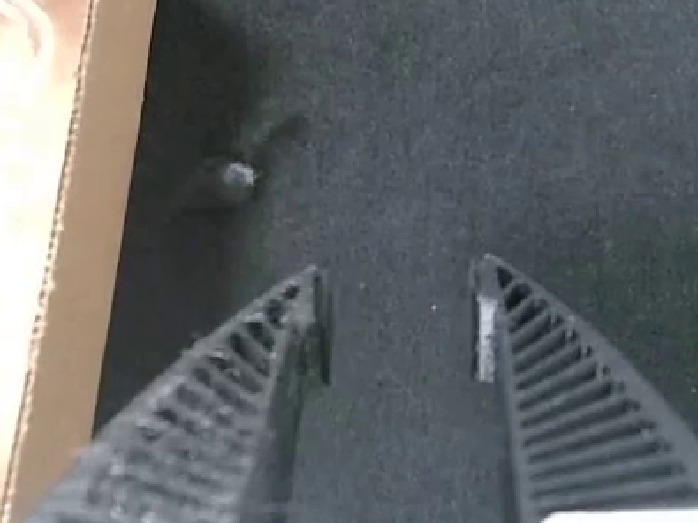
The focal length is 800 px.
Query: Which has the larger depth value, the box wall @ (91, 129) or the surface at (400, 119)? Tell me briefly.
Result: The surface at (400, 119), by depth.
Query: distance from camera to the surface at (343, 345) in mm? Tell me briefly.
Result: Around 191 millimeters.
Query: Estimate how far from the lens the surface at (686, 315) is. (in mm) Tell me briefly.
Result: 191 millimeters, roughly.
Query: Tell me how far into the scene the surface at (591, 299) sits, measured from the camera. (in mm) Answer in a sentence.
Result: I'd estimate 192 millimeters.
